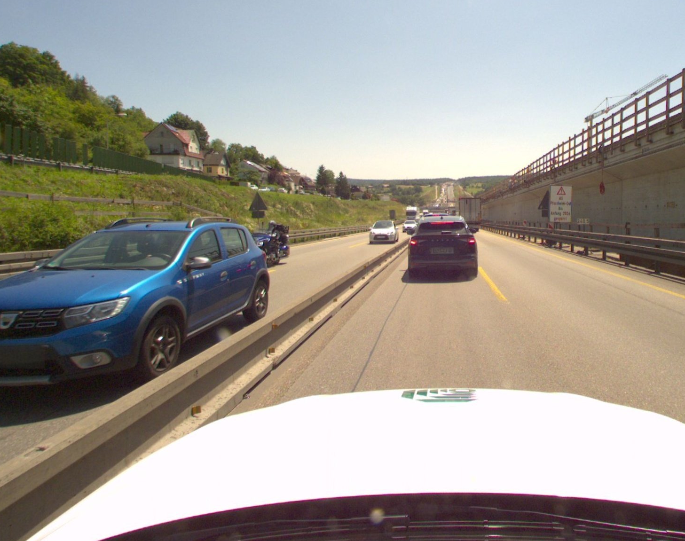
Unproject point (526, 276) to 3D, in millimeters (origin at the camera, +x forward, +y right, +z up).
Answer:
(11069, 4715, -179)

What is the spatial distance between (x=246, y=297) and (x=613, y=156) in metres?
19.4

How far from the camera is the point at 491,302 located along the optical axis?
7.85m

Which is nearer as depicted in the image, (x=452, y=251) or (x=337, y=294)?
(x=337, y=294)

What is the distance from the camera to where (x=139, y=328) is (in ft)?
17.1

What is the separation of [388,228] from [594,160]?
45.5 feet

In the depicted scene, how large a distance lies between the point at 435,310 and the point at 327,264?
9198mm

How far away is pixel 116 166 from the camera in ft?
111

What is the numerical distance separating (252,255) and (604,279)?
7.84m

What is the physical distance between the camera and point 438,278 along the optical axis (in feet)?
37.6

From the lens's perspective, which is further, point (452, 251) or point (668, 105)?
point (668, 105)

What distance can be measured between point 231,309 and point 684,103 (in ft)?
49.7

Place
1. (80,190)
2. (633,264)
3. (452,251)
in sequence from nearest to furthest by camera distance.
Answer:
(452,251)
(633,264)
(80,190)

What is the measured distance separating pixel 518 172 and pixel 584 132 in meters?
22.7

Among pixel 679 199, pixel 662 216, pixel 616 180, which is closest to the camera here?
pixel 679 199

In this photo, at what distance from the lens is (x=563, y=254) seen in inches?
672

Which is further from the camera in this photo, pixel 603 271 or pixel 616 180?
pixel 616 180

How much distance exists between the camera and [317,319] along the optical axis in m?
6.81

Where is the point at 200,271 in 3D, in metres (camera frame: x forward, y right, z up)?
(5.85, -1.60, 0.01)

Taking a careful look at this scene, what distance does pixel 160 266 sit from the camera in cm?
588

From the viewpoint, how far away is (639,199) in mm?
18873

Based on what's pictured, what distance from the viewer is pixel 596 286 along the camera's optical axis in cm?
909

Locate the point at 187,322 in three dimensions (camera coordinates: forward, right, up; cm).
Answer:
(554, -162, -53)
